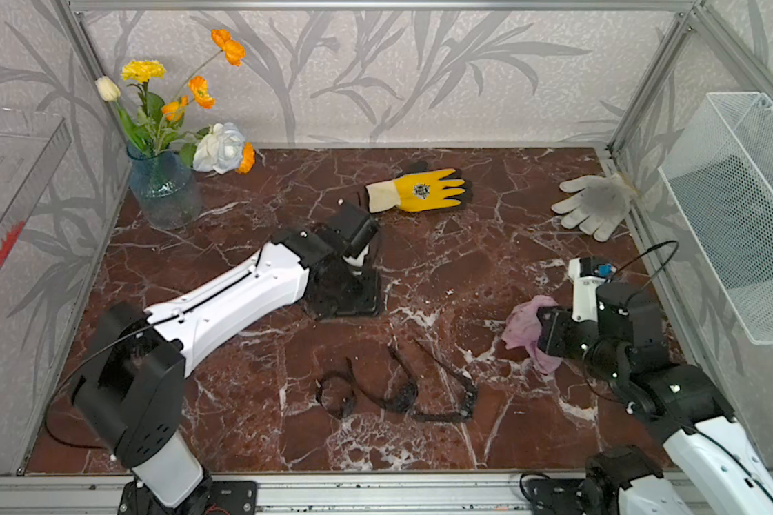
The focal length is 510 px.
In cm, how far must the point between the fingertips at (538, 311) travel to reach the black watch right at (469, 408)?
18.9
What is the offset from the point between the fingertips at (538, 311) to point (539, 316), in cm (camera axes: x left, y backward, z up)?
0.3, 1.4, -0.4
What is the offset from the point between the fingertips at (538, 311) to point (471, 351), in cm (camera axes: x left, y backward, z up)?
8.1, -10.8, -9.7
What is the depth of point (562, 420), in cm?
83.5
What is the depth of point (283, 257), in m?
0.585
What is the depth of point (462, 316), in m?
0.955
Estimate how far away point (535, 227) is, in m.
1.084
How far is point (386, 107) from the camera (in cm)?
119.8
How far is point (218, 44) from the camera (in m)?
0.858
